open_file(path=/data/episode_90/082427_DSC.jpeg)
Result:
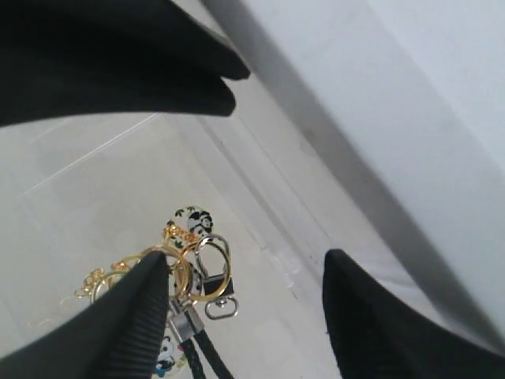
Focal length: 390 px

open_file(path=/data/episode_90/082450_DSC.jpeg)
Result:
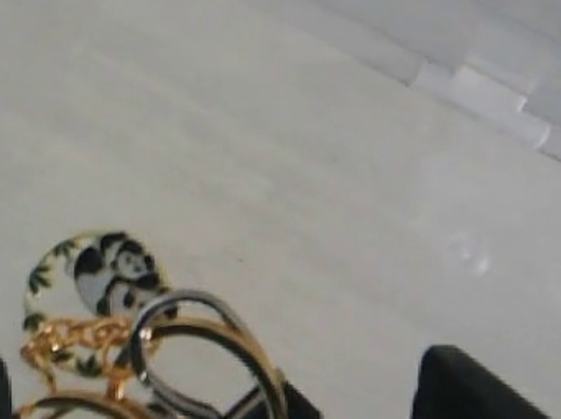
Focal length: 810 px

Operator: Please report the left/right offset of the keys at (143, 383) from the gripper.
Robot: 1.1 cm left
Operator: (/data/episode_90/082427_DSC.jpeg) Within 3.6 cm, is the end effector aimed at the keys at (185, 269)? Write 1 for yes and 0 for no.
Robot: 0
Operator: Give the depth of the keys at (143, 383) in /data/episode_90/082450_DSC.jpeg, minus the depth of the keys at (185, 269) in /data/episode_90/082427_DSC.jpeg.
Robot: -7.4 cm
